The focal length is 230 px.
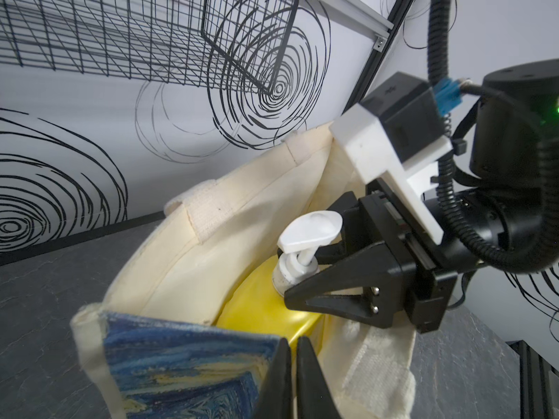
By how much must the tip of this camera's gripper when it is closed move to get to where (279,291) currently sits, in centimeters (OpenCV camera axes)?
(-0.5, 0.5, 7.7)

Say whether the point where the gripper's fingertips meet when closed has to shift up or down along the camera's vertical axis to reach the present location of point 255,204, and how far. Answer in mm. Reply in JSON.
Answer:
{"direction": "up", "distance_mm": 55}

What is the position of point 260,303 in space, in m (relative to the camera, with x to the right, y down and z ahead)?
(-0.014, 0.064, 0.171)

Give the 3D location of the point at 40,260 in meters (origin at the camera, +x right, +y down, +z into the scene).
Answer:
(-0.346, 0.069, 0.360)

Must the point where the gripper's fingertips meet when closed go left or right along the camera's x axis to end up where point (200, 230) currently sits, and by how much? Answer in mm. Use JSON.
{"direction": "left", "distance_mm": 58}

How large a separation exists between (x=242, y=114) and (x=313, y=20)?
0.729ft

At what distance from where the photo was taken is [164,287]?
0.139 metres

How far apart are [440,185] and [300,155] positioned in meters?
0.111

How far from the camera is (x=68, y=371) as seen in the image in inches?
11.27

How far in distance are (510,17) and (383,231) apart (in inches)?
25.54

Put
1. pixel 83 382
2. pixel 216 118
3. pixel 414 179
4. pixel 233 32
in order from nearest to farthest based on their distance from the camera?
1. pixel 414 179
2. pixel 83 382
3. pixel 233 32
4. pixel 216 118

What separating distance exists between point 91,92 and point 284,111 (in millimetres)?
372

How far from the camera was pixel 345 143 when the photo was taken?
0.108m

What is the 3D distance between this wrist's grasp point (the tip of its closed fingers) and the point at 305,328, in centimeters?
8.1

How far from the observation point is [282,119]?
59.6 cm

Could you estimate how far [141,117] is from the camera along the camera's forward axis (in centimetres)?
38.8

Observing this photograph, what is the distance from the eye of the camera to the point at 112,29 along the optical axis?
300mm

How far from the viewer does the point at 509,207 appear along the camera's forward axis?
14.8cm

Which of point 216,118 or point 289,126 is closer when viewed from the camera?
point 216,118

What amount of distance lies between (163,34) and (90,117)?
0.149 meters

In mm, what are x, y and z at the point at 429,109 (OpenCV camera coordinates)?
(68, -42, 103)

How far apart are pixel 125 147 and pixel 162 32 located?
0.572 ft

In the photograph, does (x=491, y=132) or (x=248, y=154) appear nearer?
(x=491, y=132)

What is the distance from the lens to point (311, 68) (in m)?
0.547

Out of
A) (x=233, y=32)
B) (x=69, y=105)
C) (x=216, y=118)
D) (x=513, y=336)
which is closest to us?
(x=69, y=105)

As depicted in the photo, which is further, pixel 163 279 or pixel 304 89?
pixel 304 89

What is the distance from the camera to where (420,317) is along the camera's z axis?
0.145 m
